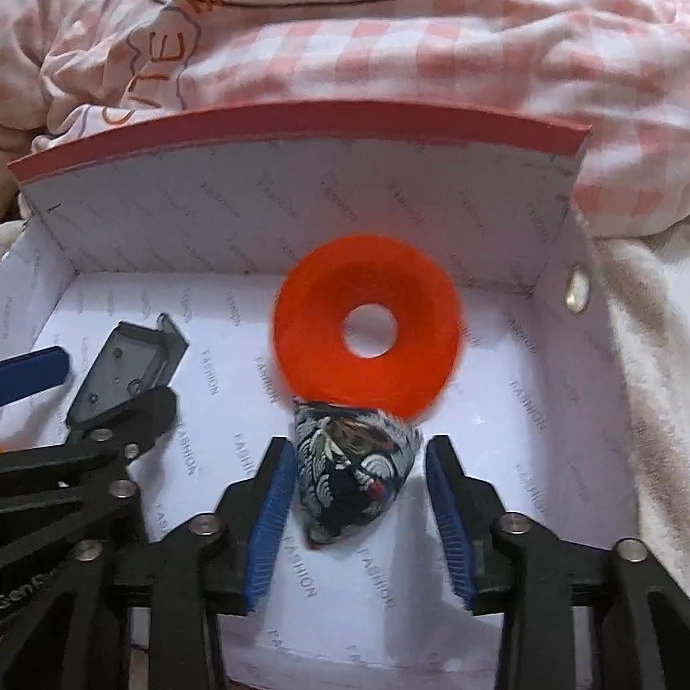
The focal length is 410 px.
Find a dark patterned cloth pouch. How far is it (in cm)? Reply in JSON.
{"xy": [352, 471], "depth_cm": 10.2}
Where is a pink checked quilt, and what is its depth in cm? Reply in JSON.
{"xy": [362, 33], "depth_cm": 15.9}
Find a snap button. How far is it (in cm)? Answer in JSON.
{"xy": [576, 290], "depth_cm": 13.1}
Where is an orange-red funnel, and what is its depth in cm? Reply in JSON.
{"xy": [366, 333], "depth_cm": 16.9}
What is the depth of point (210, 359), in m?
0.170
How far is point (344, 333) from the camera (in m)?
0.168
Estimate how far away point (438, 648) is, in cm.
10.3
